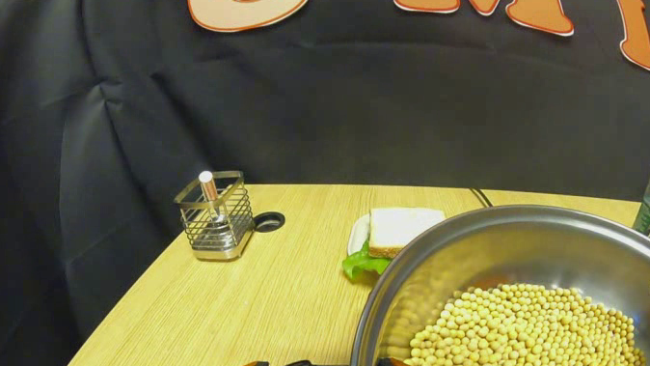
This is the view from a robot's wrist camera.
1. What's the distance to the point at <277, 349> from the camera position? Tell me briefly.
The depth of the point at <277, 349> is 0.25 meters.
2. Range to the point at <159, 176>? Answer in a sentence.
The camera is separated from the point at <159, 176> by 0.67 meters.
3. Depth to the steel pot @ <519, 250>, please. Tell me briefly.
The depth of the steel pot @ <519, 250> is 0.19 meters.
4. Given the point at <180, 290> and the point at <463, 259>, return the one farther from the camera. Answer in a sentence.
Between the point at <180, 290> and the point at <463, 259>, the object deeper in the scene is the point at <180, 290>.
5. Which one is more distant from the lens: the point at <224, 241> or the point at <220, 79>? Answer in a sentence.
Ranking the point at <224, 241> and the point at <220, 79> by depth, the farther comes out as the point at <220, 79>.
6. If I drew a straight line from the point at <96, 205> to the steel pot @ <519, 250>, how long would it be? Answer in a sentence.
The real-world distance between the point at <96, 205> and the steel pot @ <519, 250> is approximately 0.76 meters.
